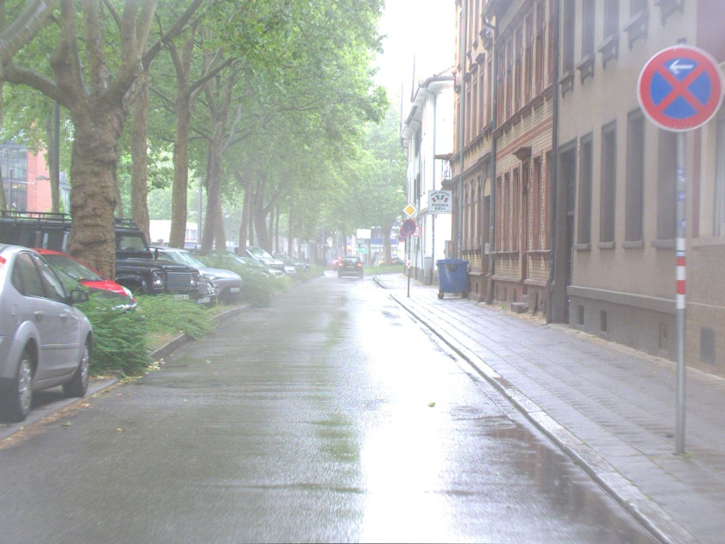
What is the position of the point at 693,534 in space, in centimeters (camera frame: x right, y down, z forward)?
(173, 136, 813)

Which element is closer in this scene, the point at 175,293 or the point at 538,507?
the point at 538,507

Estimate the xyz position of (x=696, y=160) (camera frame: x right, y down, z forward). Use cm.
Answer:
(418, -139, 1945)

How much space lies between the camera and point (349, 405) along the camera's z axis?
1453cm

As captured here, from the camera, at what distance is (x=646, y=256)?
2283 cm

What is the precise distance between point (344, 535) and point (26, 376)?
530cm

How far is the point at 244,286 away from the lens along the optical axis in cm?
4166

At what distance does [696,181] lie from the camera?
63.7 feet

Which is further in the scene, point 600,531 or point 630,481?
point 630,481

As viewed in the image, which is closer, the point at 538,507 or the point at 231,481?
the point at 538,507

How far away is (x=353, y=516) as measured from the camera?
8650mm

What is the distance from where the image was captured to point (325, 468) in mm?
10469

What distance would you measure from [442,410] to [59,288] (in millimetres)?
3952

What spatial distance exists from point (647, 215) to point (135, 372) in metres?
8.64

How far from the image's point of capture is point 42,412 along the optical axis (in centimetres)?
1311

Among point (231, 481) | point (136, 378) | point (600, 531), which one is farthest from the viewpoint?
point (136, 378)

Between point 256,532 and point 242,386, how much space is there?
855 cm

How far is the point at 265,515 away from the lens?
28.6ft

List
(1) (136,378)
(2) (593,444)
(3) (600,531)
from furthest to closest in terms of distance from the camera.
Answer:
(1) (136,378) > (2) (593,444) > (3) (600,531)

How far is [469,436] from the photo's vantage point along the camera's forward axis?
40.4ft

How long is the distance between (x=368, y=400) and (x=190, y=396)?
1.80 m

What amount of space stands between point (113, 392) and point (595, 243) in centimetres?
1324

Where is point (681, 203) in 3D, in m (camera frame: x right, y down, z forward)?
(4.26, -0.91, 20.71)
